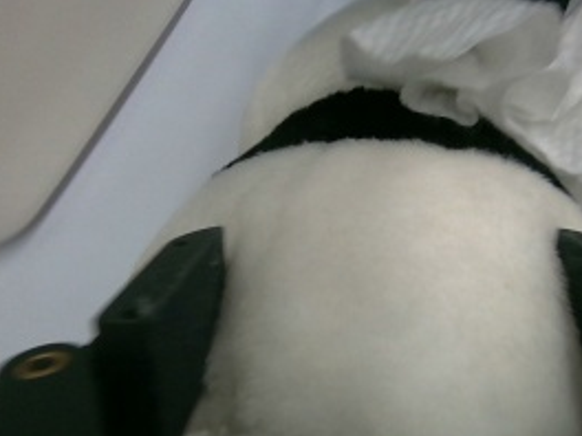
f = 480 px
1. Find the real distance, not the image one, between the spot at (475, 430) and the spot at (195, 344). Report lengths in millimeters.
They're about 48 millimeters apart.
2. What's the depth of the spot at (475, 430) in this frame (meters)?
Estimated at 0.074 meters.
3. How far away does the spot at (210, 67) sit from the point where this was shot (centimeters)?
About 29.7 centimeters from the camera.
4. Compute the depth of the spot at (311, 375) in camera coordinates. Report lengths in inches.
I'd say 3.2 inches.
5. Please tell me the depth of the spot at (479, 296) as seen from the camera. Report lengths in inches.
I'd estimate 3.3 inches.
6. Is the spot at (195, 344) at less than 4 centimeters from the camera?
no
